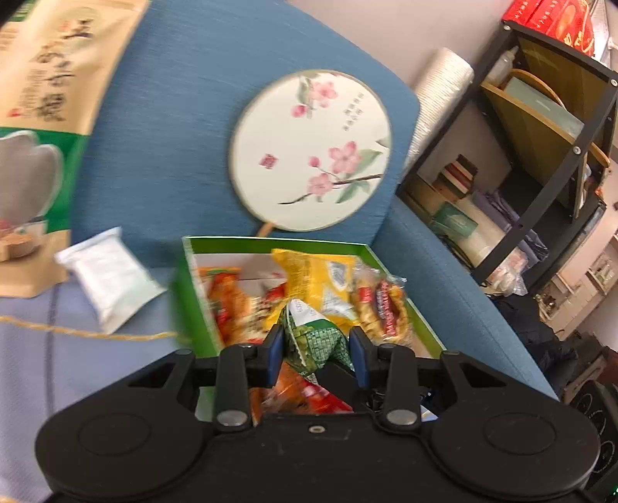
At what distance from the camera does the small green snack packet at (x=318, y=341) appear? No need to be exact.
14 cm
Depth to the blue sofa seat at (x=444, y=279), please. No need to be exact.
39 cm
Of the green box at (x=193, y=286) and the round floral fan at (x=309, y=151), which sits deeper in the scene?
The round floral fan
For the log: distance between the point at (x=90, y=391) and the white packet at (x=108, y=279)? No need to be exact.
10 cm
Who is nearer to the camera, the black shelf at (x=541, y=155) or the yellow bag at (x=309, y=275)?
The yellow bag
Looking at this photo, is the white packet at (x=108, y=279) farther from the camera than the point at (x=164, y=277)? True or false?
False
